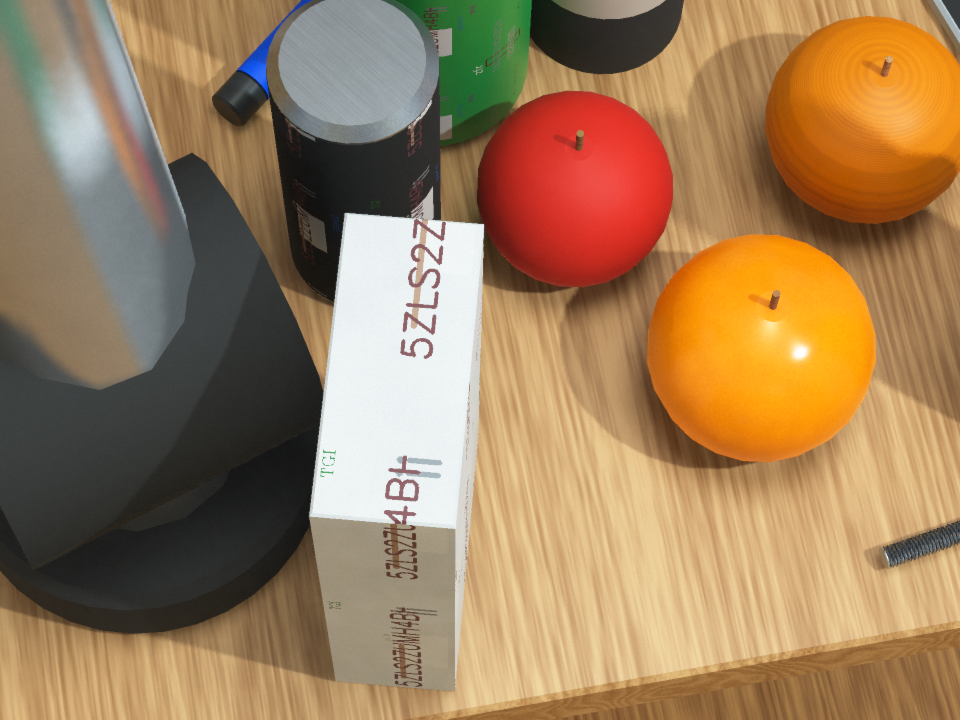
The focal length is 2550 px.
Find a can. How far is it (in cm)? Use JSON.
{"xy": [352, 123], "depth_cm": 76.9}
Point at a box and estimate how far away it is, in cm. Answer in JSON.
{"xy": [399, 448], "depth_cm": 69.1}
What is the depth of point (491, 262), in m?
0.90
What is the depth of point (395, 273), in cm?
71.1
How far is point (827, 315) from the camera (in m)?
0.82
